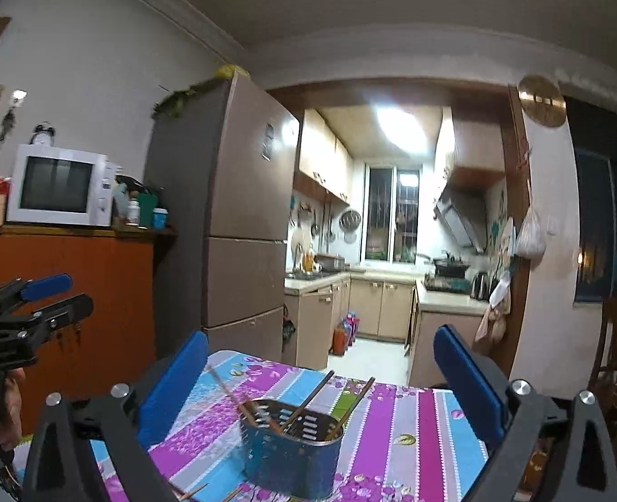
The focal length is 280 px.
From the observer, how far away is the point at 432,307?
5.027 feet

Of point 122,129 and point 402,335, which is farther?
point 402,335

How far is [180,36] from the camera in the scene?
1.20m

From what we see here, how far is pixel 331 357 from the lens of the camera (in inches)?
101.33

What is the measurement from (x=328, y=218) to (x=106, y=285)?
315.3 centimetres

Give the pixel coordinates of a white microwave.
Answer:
[60,185]

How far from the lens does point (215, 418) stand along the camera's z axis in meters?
0.48

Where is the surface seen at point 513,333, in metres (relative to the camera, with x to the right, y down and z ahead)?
(1.082, 0.435, 1.123)

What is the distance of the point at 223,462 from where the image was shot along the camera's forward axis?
1.157 ft

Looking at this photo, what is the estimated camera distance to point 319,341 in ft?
6.85

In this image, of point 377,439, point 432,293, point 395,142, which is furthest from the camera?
point 395,142

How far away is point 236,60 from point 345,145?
1.81 m

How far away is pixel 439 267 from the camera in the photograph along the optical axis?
212.3 cm

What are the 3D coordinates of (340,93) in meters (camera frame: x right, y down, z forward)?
(0.189, -0.995, 1.541)

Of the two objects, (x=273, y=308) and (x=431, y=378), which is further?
(x=431, y=378)

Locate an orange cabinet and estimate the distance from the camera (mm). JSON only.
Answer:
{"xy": [120, 287], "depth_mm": 851}

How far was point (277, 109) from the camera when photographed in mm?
1243

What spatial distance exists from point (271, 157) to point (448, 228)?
263.2 centimetres

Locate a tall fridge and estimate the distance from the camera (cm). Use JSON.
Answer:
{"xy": [234, 208], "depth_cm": 106.3}

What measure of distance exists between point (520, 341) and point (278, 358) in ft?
4.38
